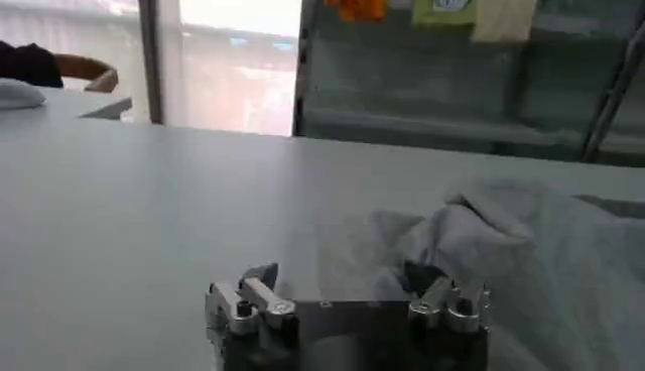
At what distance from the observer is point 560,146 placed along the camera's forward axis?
3.873ft

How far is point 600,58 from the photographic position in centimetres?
125.6

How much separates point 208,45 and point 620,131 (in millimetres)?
1853

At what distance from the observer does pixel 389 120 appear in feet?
3.636

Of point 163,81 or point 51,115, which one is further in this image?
point 163,81

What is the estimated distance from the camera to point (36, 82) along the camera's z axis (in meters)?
1.339

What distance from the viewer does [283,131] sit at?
5.587 ft

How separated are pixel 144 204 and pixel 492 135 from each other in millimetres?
1143

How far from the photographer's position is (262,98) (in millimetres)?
1643

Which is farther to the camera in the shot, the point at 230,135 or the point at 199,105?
the point at 199,105

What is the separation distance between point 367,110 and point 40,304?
1.073 metres

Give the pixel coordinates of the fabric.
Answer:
(524,262)

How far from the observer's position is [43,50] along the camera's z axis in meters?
1.368

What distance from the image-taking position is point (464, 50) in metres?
1.391

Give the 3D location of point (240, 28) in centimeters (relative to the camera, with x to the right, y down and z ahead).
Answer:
(-38.2, -74.0, 152.0)

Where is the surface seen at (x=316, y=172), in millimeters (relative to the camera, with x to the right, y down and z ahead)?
(-8, -22, 428)

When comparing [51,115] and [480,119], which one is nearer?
[51,115]

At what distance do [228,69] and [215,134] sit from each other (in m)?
1.205
